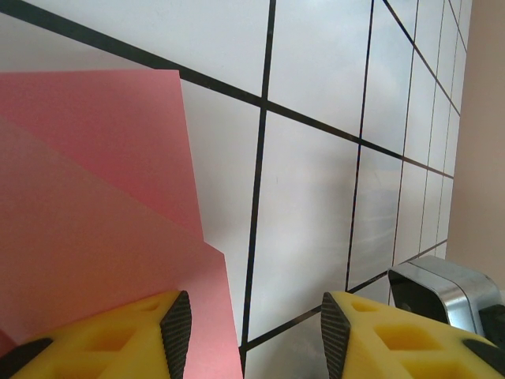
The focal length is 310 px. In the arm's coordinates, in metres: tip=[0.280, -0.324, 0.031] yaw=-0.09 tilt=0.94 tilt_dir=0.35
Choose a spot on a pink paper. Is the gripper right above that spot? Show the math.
Pink paper: pixel (116, 121)
Going straight down, the gripper lands at: (208, 287)
Error right in the picture: about -0.029 m
Error up in the picture: about 0.053 m
Picture right, in the arm's axes = (cos(yaw), sin(yaw)) = (cos(-0.09), sin(-0.09)) = (0.996, -0.090)
Picture up, in the arm's axes = (-sin(yaw), cos(yaw)) = (0.090, 0.996)
Move = error right * picture right + error up * picture up = -0.029 * (0.996, -0.090) + 0.053 * (0.090, 0.996) = (-0.024, 0.055) m
Target = tip + move = (0.280, -0.324) + (-0.024, 0.055) = (0.256, -0.269) m
Distance to move = sqrt((-0.024)^2 + 0.055^2) = 0.060 m
Lined up (within 0.02 m)? 0.060 >= 0.02, so no
